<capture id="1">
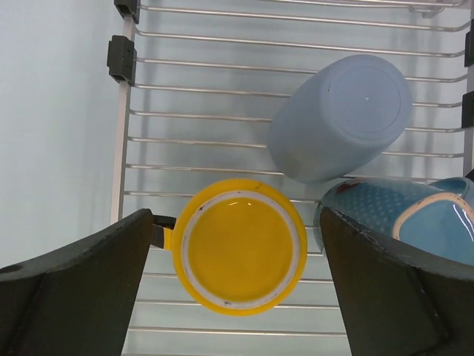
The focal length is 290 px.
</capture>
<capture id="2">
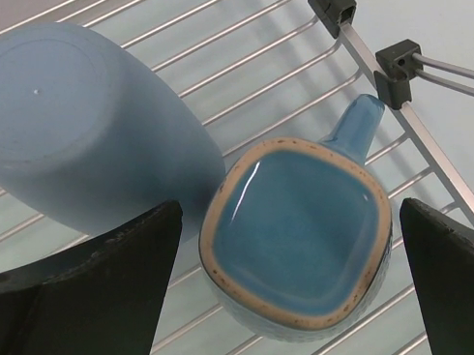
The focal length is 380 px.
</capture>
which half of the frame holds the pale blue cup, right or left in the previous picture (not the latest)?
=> right
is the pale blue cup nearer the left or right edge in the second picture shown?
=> left
